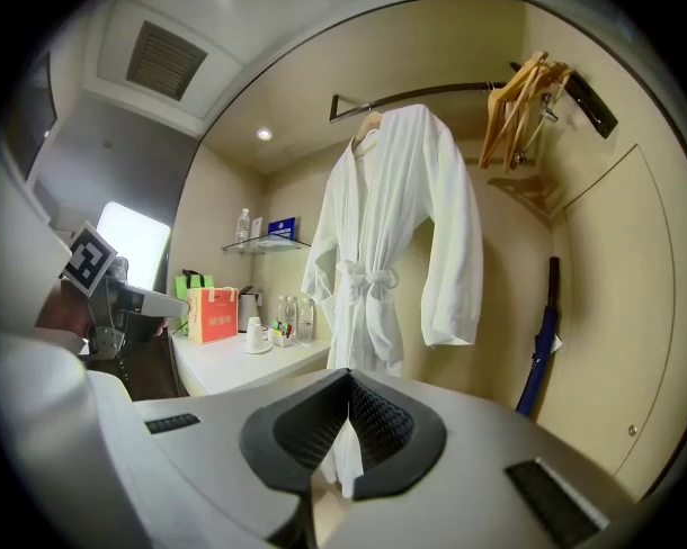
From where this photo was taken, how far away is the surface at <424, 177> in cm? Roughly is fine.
About 35 centimeters.
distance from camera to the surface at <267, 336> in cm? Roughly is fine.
About 80 centimeters.
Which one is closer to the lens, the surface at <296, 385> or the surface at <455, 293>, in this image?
The surface at <296, 385>.
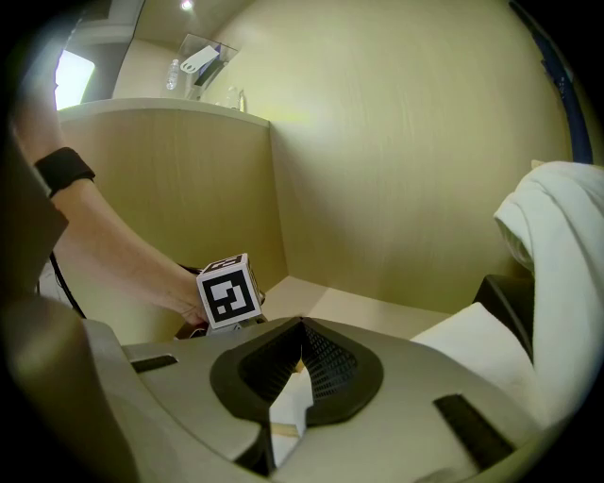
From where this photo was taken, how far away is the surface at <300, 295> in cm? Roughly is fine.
About 44 centimeters.
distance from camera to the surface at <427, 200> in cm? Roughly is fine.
About 23 centimeters.
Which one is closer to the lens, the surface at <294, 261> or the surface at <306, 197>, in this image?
The surface at <306, 197>.
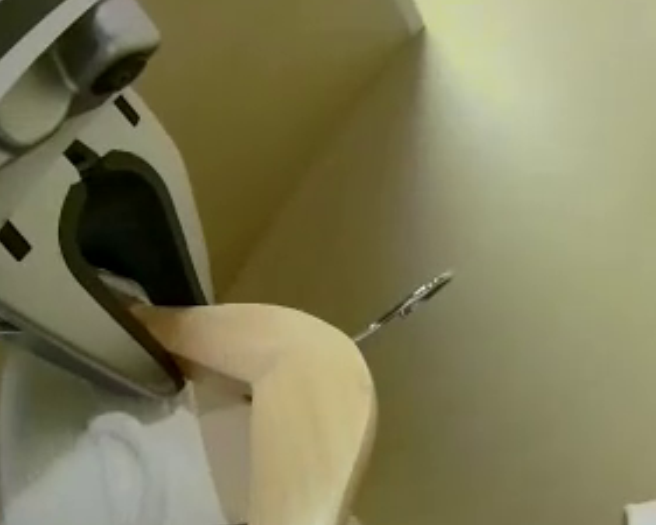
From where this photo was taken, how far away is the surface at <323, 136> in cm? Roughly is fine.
About 50 centimeters.
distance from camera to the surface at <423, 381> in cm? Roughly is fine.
About 39 centimeters.
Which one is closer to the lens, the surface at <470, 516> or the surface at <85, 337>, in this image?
The surface at <85, 337>.
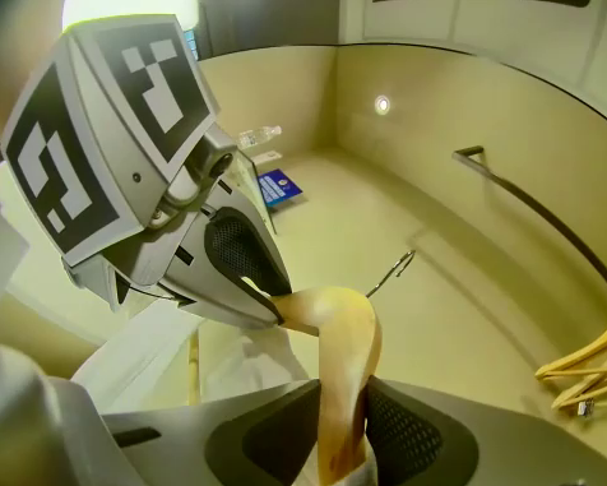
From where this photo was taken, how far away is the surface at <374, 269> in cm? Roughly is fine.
About 52 centimeters.
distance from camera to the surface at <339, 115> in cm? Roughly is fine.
About 105 centimeters.
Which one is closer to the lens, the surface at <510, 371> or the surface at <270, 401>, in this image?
The surface at <270, 401>.
